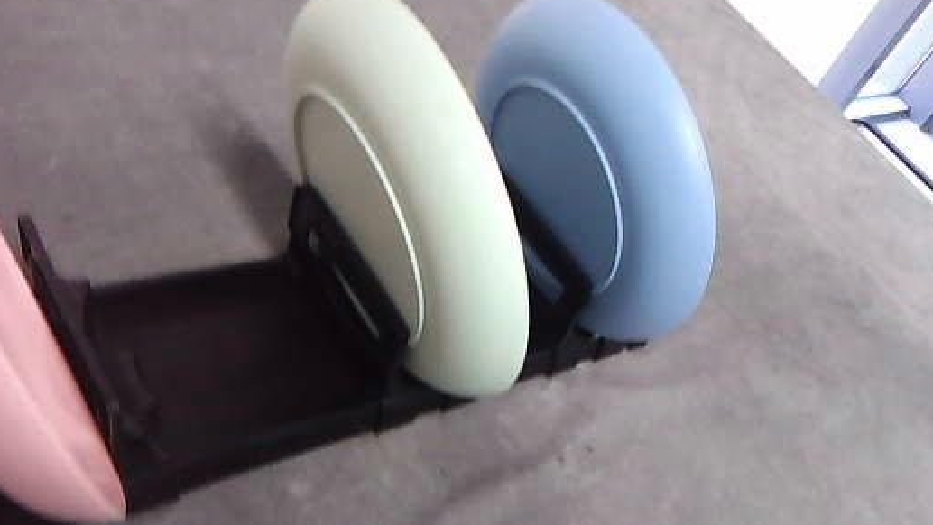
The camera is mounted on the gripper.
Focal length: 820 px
Estimate the actual length of the blue plate at (583,107). Report lengths in mm. Reply in plain English.
close to 163 mm

What distance separates the blue plate at (583,107) from the camera (mm)? Reply in plain English.
It's about 352 mm away.

